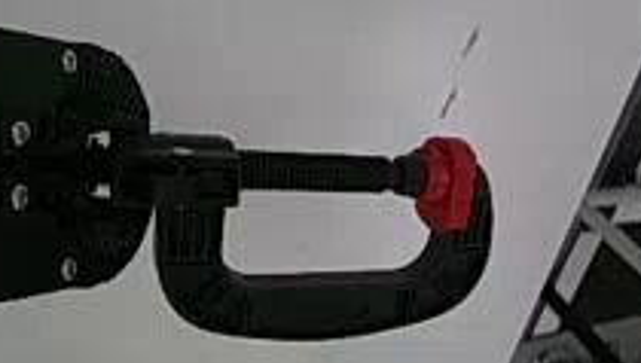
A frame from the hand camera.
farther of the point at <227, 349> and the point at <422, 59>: point at <227, 349>
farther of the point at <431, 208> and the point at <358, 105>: point at <358, 105>
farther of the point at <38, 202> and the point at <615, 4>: point at <615, 4>
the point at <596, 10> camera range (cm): 37.5
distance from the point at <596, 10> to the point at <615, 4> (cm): 1.3
